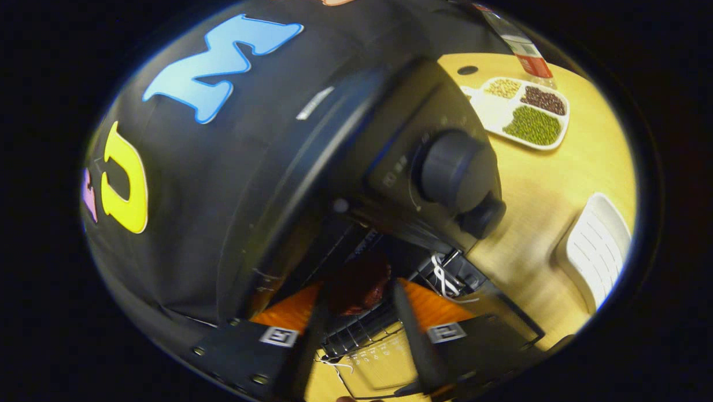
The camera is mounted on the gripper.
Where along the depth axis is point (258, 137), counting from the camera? 317 millimeters
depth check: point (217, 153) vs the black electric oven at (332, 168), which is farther Point (217, 153)
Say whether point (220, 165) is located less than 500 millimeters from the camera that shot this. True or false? True
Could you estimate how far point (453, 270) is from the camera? 141 millimeters
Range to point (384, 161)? 63 millimeters
